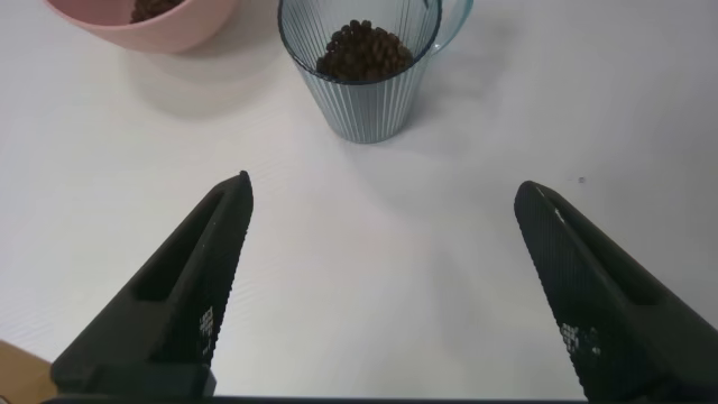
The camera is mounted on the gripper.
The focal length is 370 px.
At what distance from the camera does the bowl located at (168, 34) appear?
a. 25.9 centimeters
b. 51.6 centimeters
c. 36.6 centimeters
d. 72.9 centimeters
a.
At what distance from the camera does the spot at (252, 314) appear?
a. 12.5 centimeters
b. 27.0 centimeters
b.
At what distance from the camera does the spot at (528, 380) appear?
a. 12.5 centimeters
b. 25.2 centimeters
b.
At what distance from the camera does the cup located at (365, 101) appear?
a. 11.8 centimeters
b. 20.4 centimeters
b.
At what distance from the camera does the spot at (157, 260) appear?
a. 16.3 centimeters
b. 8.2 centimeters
b.
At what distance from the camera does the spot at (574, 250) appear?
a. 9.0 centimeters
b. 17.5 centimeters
a.
